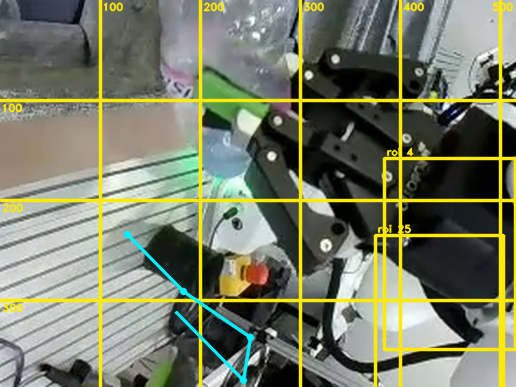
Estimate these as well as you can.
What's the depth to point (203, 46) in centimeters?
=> 30.8 centimeters
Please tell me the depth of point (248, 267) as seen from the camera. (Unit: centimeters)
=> 118.6 centimeters
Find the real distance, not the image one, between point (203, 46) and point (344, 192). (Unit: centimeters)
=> 10.0 centimeters
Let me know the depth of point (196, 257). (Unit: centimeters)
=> 97.7 centimeters
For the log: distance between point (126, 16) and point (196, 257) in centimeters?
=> 58.3 centimeters
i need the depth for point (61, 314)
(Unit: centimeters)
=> 84.0 centimeters
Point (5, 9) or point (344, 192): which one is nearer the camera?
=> Point (344, 192)
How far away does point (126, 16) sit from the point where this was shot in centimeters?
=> 44.0 centimeters
